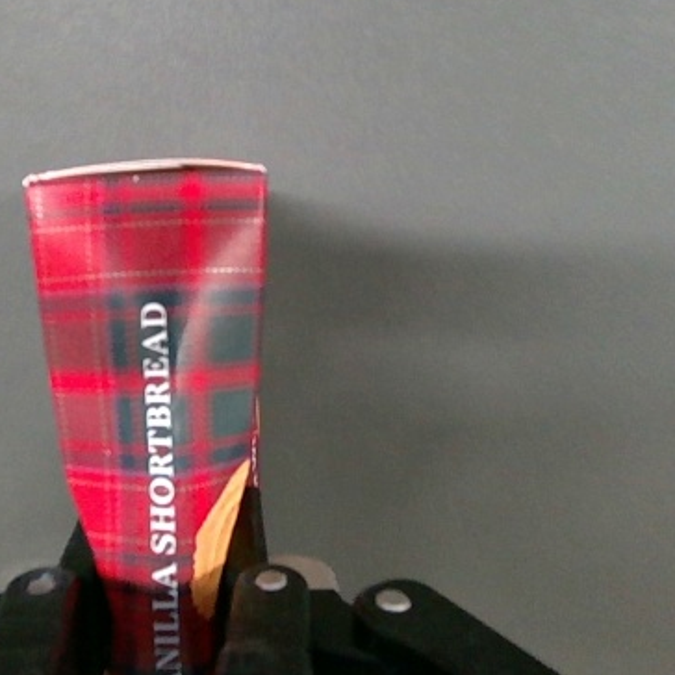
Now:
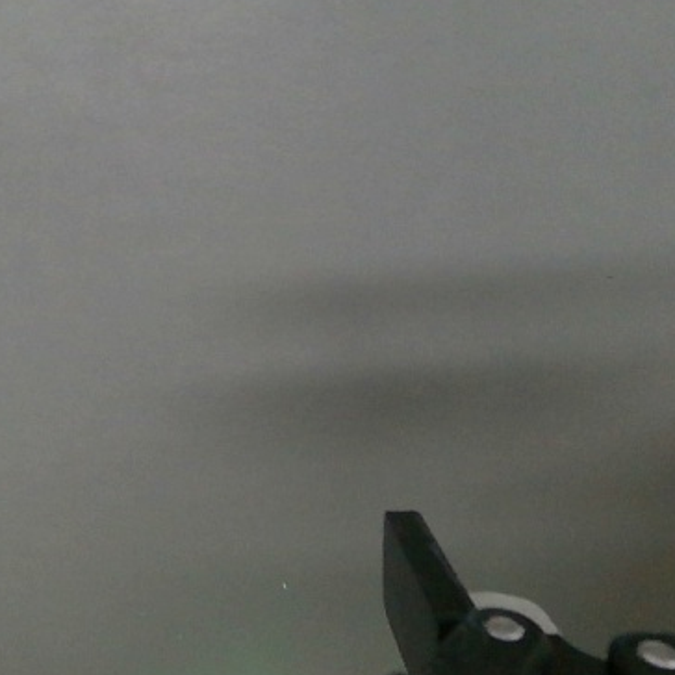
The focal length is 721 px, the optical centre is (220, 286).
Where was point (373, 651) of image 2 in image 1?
out of view
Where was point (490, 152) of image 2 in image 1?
[549, 368]
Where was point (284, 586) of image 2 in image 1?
out of view
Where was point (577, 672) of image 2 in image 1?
on the gripper
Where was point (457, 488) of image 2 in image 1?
out of view
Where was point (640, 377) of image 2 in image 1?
out of view
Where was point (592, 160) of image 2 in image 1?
out of view
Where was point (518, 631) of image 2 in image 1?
on the gripper
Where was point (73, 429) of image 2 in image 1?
out of view
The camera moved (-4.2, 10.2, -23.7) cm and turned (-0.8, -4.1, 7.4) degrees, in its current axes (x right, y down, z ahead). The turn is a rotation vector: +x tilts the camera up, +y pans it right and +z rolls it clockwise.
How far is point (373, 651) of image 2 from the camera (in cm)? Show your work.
Match in image 1: out of view, so can't triangulate
Depth by eye ~ 60.2 cm
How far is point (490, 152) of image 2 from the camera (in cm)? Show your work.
Match in image 1: (549, 368)
Lens distortion: small
Corrected for the turn = (549, 368) rotated by (0.8, 4.1, -7.4) degrees = (621, 313)
Disparity in y = 313 - 152 = 161 px
Pixels from centre = 313 - 286 = 27 px
Depth = (focal length * move down - pixels from centre * move ahead) / disparity = (721 * 10.2 - 27 * (-23.7)) / 161 = (7354.2 - (-639.9)) / 161 = 7994.1 / 161 = 49.7 cm
